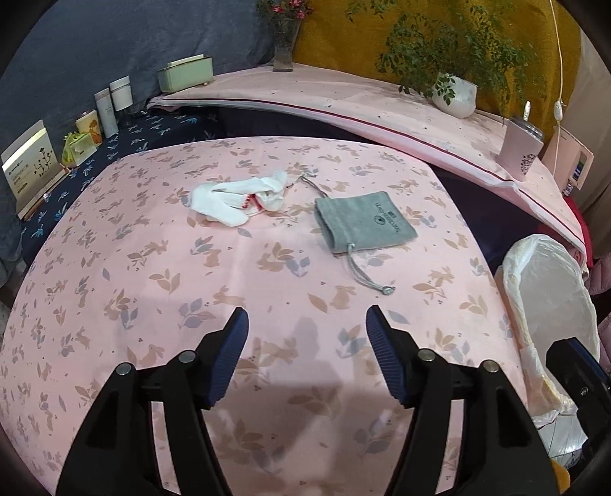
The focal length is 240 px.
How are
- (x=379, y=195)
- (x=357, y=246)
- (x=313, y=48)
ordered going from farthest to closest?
(x=313, y=48), (x=379, y=195), (x=357, y=246)

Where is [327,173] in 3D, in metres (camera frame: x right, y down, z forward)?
(0.029, -0.099, 0.301)

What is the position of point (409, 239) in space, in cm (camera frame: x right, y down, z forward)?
(10.4, -0.8, 22.1)

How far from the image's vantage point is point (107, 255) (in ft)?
0.648

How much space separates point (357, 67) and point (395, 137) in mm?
786

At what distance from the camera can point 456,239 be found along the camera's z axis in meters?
0.227

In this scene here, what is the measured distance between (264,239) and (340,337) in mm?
114

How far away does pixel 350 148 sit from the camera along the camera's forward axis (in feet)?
1.167

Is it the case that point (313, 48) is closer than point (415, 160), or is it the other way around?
point (415, 160)

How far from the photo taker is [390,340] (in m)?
0.090

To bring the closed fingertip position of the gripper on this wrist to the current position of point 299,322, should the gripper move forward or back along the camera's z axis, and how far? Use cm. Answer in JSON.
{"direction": "forward", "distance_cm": 3.6}

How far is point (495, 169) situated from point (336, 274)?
375 mm

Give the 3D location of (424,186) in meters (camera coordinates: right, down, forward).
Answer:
(0.167, -0.087, 0.295)

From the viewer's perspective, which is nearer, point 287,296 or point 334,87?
point 287,296

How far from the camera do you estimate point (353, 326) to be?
0.165m

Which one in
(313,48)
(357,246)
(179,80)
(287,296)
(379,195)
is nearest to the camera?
(287,296)

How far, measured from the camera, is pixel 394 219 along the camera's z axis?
0.236m

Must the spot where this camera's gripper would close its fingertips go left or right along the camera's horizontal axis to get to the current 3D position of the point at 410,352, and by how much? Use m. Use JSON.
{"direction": "right", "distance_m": 0.042}

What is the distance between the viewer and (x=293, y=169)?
0.996 ft

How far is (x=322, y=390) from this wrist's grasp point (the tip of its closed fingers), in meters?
0.060

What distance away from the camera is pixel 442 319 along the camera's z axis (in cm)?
16.7

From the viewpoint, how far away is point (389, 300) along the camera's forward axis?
0.592 feet

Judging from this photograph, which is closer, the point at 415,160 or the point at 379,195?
the point at 379,195

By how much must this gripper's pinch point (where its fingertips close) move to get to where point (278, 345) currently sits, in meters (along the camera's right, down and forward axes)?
(-0.019, 0.034, 0.023)

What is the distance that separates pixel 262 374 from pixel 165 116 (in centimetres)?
85.3

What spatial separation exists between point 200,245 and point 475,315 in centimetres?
26.7

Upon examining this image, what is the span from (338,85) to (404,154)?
1.354 feet
